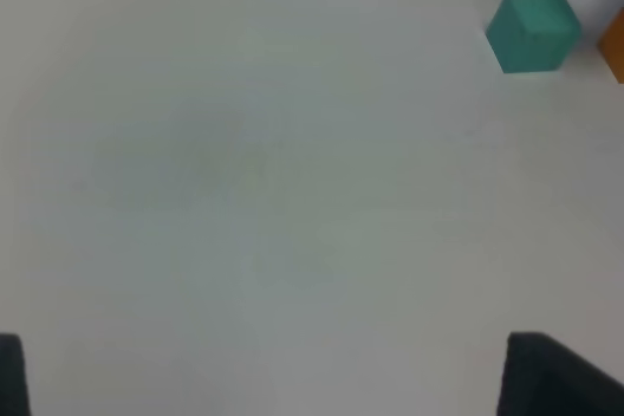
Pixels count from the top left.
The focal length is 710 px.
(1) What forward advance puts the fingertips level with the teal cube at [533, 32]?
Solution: 365 mm from the fingertips.
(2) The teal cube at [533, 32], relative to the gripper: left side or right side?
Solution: Should be right.
